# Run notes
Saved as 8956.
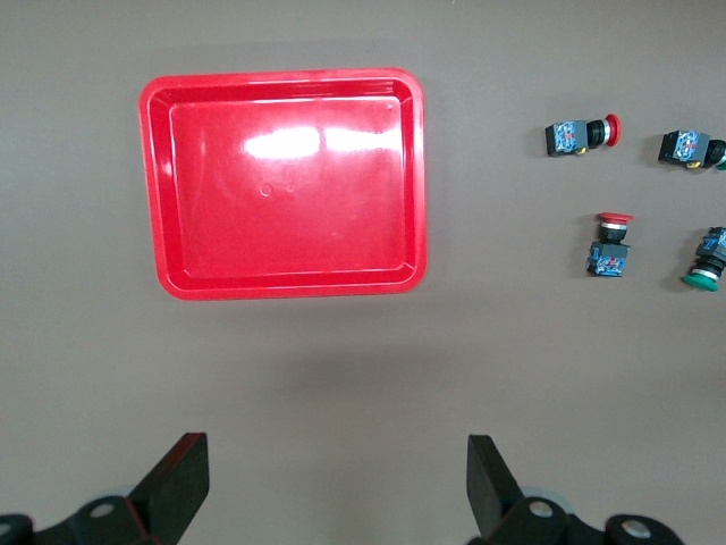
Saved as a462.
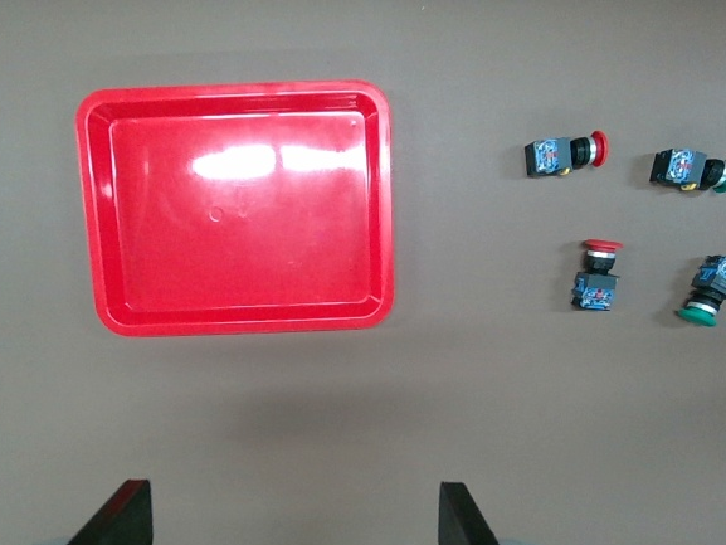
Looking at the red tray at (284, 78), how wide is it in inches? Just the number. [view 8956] 13.1
